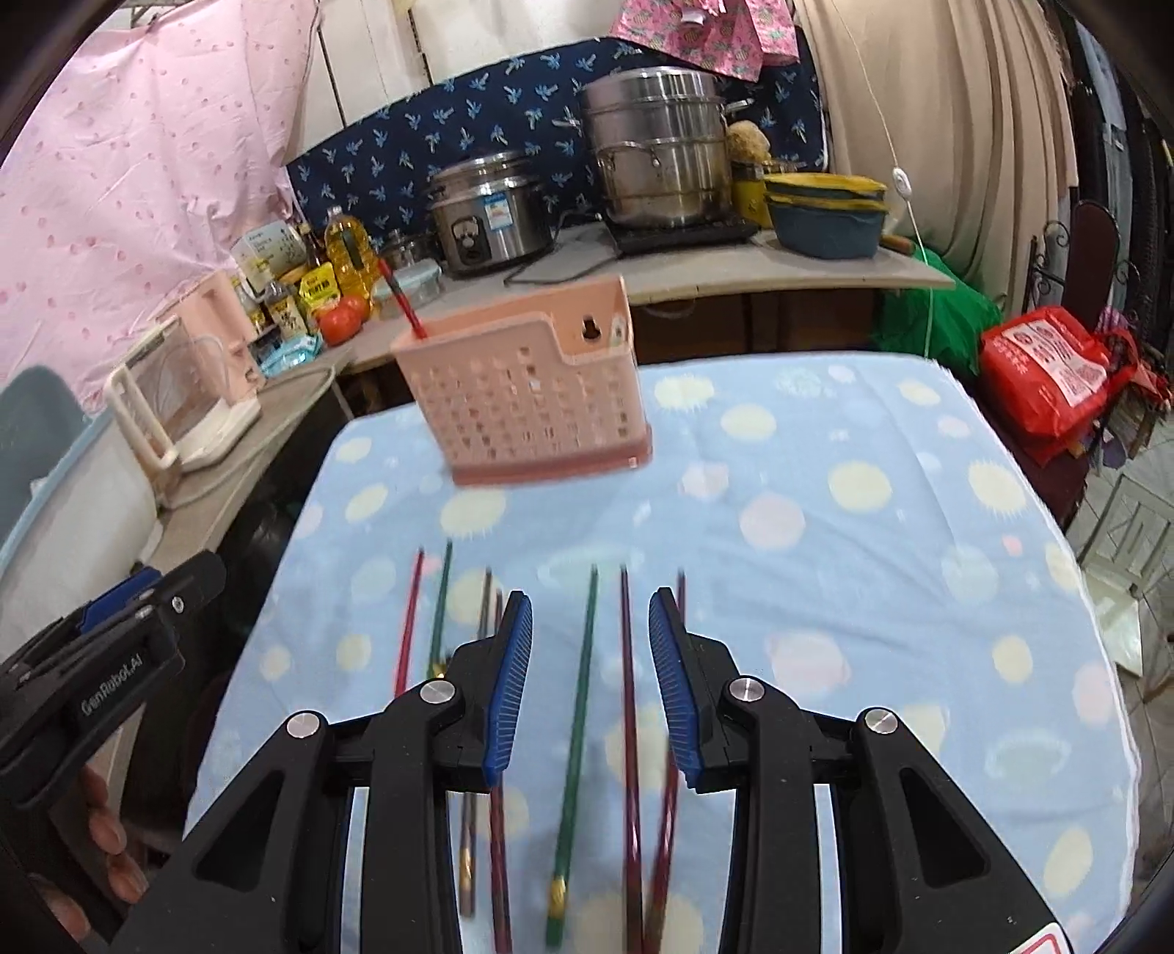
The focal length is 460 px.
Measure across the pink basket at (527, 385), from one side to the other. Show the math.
True size ≈ 15.9 cm
Edge pixels: (505, 298), (536, 479)
Size in the image = √((536 - 505)² + (479 - 298)²) = 184 px
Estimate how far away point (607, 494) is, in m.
0.367
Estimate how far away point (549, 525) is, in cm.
35.6
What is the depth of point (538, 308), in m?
0.355
